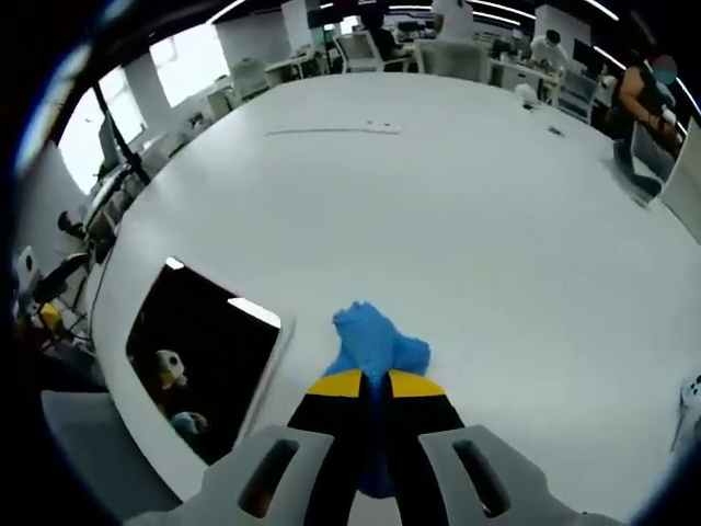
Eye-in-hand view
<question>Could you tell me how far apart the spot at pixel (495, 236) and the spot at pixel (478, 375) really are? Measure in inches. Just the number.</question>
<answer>5.3</answer>
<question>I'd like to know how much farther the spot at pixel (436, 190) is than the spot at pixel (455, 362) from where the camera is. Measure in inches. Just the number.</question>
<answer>3.7</answer>
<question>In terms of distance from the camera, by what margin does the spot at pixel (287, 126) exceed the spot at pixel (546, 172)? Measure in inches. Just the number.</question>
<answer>6.1</answer>
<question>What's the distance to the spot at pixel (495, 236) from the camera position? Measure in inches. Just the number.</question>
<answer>7.9</answer>
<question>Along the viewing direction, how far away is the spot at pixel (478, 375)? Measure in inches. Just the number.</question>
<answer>5.4</answer>
